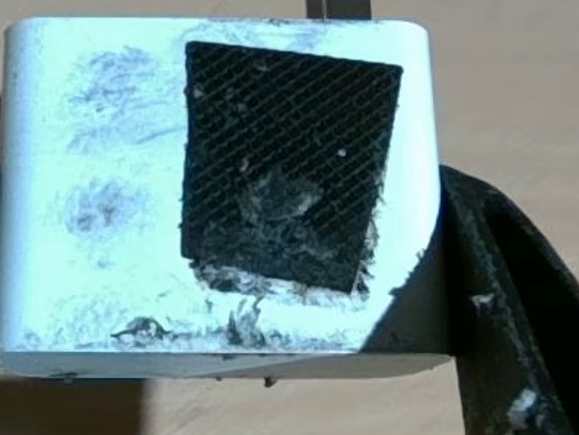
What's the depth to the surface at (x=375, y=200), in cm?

That's 11.3 cm.

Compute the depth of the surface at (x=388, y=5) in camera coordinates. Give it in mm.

259 mm or so.

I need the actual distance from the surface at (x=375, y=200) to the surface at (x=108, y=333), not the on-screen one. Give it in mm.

About 34 mm apart.

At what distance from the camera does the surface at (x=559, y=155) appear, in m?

I'd estimate 0.270 m.

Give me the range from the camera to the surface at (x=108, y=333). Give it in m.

Roughly 0.103 m from the viewpoint.

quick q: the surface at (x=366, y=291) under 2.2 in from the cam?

no

